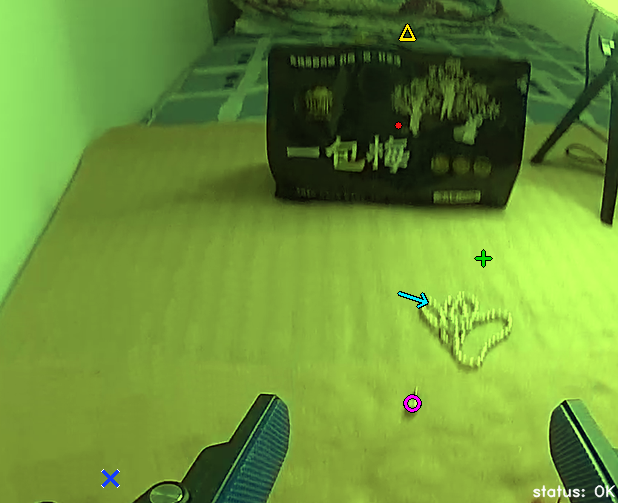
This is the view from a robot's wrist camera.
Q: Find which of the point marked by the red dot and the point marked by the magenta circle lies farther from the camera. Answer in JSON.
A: {"result": "point marked by the red dot"}
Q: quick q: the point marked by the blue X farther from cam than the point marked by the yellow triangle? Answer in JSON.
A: {"result": false}
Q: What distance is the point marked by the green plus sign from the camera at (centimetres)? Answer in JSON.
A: {"result_cm": 36.4}
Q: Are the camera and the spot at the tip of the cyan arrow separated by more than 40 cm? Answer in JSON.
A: {"result": false}
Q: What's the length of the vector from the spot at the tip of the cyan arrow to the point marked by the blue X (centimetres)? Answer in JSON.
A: {"result_cm": 24.9}
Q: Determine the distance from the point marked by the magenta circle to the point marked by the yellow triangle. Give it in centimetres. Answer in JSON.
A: {"result_cm": 104.1}
